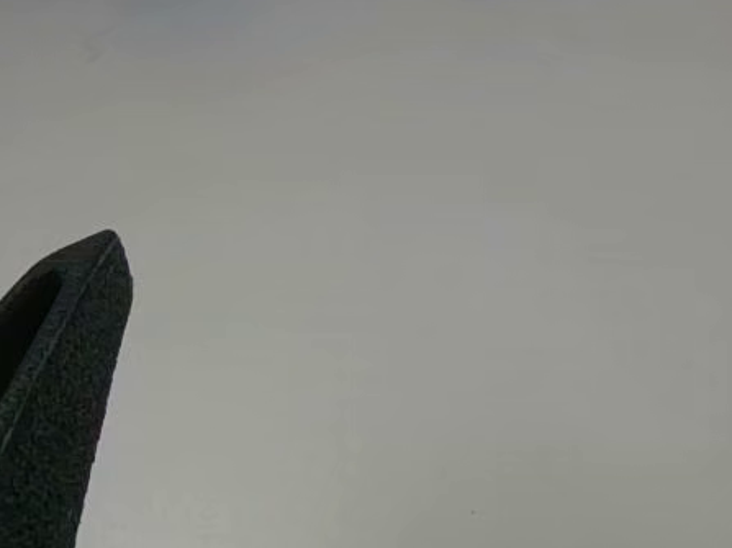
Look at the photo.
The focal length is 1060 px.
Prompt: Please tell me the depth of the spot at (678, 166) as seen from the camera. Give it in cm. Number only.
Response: 35.3

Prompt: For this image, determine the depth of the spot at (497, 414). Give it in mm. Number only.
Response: 280

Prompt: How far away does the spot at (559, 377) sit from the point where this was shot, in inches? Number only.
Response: 11.3

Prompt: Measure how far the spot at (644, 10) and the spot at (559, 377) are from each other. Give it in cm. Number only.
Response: 21.2

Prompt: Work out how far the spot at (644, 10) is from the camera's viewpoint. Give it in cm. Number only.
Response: 43.5

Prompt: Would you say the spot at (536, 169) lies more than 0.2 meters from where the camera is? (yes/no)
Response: Yes

